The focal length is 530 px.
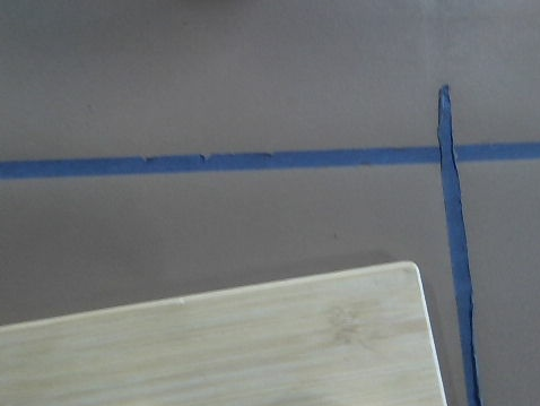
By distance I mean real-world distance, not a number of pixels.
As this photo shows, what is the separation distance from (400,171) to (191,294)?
129 mm

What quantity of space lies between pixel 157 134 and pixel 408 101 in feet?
0.455

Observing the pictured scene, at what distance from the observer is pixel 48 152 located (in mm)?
269

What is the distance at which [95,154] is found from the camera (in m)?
0.272

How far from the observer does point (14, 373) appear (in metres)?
0.237

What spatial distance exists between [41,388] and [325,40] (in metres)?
0.230

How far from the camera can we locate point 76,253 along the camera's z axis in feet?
0.863

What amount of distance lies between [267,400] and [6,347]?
0.124 metres

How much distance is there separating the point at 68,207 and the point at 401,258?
0.575 ft

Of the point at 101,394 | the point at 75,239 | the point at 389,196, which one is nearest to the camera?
the point at 101,394

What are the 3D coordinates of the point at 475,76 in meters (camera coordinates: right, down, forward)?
(0.115, -0.071, 0.300)

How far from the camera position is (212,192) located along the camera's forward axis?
27.5 centimetres

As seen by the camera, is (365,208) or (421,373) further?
(365,208)

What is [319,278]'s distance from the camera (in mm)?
259

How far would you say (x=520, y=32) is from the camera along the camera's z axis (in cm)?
30.7

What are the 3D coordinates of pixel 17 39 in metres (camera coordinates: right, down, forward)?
(-0.136, -0.089, 0.276)

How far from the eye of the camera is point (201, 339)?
0.815 ft

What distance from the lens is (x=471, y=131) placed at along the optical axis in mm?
295

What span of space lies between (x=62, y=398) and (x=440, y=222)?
207 millimetres

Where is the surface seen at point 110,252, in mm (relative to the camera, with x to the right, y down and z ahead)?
(-81, 25, 265)

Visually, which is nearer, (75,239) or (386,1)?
(75,239)

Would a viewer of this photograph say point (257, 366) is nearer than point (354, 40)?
Yes

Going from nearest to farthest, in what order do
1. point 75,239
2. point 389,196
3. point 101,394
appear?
point 101,394, point 75,239, point 389,196
